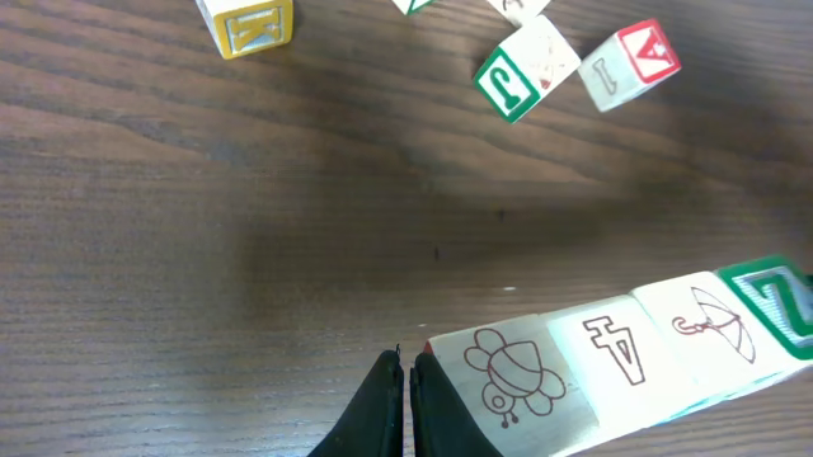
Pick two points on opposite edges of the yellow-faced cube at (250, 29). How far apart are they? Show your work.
True span: about 3.2 cm
Edge pixels: (210, 29), (291, 29)
Span in the image = 291 - 210 = 81 px
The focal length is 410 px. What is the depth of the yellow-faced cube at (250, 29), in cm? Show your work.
Depth = focal length * true span / span in the image = 410 * 3.2 / 81 = 16.2 cm
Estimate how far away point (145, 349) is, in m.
0.145
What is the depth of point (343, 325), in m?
0.165
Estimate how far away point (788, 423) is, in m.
0.219
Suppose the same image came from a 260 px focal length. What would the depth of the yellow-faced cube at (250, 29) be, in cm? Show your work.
Depth = focal length * true span / span in the image = 260 * 3.2 / 81 = 10.3 cm
